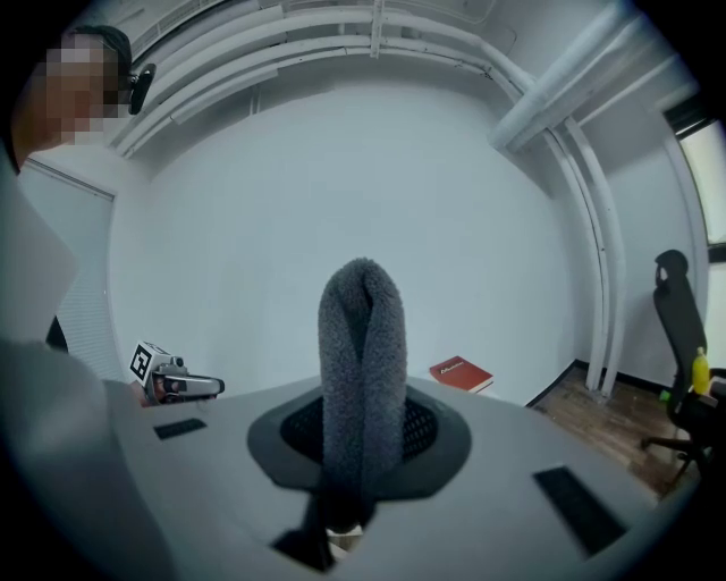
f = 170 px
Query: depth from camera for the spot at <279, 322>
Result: 74.5 centimetres.
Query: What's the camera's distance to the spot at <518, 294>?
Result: 83.0 centimetres.
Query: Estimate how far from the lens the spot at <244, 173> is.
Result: 74.1 centimetres.
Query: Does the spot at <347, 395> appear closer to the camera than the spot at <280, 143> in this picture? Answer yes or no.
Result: Yes.
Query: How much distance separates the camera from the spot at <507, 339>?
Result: 82.1 centimetres.
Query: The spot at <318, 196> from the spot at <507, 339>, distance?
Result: 131.8 centimetres.
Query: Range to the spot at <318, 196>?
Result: 76.7 centimetres.
